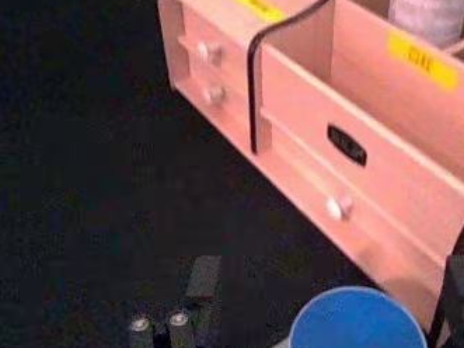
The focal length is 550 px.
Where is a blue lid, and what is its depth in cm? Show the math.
Location: (353, 336)
Endpoints: (291, 333), (425, 342)
Span in pixels = sqrt((425 - 291)^2 + (342 - 333)^2) = 134 px
Actual span: about 5.3 cm
Distance from the camera = focal length * actual span / span in pixels = 550 * 5.3 / 134 = 21.8 cm
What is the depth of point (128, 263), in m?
0.308
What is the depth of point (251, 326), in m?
0.279
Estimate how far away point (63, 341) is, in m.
0.270
